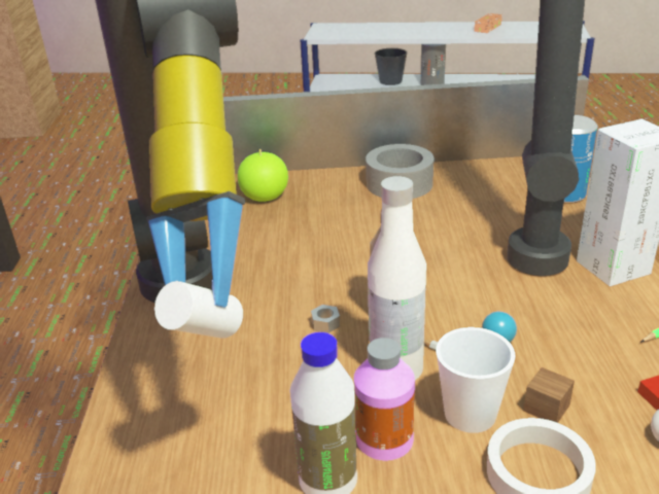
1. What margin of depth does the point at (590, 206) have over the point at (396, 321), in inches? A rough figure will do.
About 7 inches
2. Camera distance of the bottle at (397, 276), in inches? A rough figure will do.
About 28 inches
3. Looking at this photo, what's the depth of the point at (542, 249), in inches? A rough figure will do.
About 37 inches
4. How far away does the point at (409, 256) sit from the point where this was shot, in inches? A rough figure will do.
About 28 inches
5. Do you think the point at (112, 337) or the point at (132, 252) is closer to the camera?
The point at (112, 337)
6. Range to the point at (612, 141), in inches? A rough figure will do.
About 33 inches
